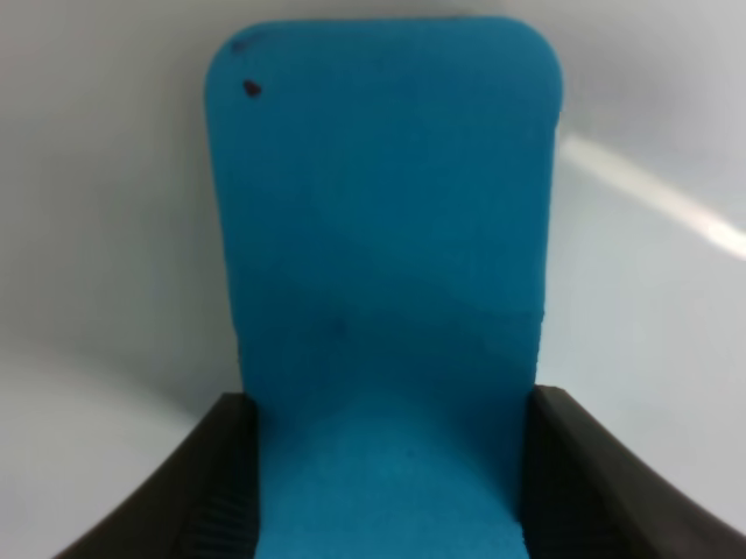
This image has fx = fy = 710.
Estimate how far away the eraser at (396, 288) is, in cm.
11.3
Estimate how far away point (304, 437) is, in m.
0.117
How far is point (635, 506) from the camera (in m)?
0.084
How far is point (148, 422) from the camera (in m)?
0.131
